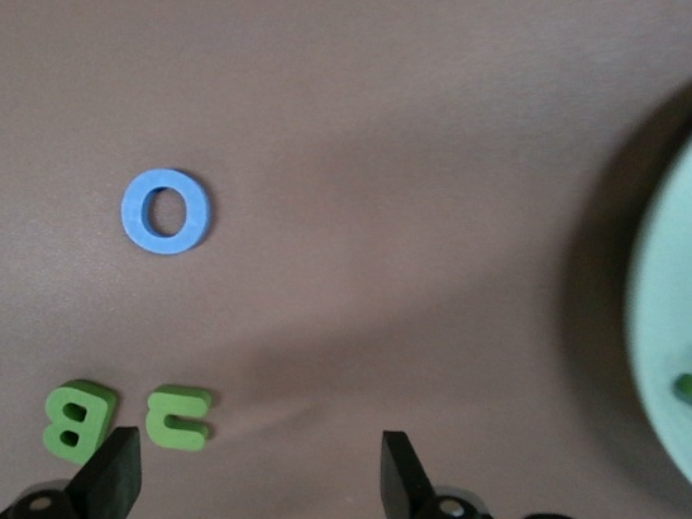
<question>Shift needed to aim at the green letter seen at (80, 405), excluding any forward motion? Answer in a sentence.</question>
<answer>7.8 cm left and 0.4 cm up should do it.</answer>
<question>Would the green letter seen at (80, 405) remain out ahead of the end effector after it moves 8 cm forward? (yes/no)</question>
<answer>no</answer>
